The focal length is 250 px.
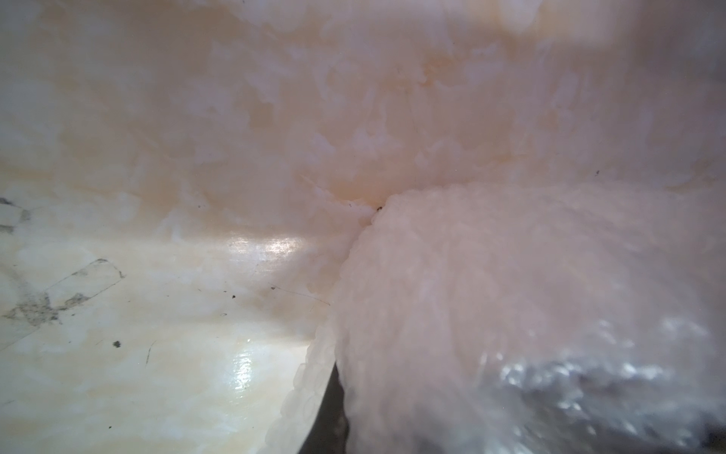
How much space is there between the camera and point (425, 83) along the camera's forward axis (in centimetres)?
10.9

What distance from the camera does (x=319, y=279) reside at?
133mm

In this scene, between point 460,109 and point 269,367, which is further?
point 269,367

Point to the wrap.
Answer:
[491, 314]

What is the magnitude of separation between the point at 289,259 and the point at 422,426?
8.7 cm

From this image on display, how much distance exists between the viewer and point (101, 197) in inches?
3.77

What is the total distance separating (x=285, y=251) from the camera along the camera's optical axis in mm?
122

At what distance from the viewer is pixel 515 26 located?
0.358ft

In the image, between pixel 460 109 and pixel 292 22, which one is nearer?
pixel 292 22

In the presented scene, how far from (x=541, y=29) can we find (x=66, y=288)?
0.228m

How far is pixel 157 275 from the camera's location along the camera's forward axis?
0.112 m

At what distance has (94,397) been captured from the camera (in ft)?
0.419

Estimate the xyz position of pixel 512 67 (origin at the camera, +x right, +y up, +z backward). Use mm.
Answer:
(68, 65, -116)

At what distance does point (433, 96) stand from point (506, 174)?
5.9 centimetres

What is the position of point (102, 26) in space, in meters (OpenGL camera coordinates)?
(-0.081, 0.056, -0.079)

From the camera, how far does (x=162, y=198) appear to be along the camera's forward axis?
101 mm

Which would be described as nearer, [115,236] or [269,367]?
[115,236]
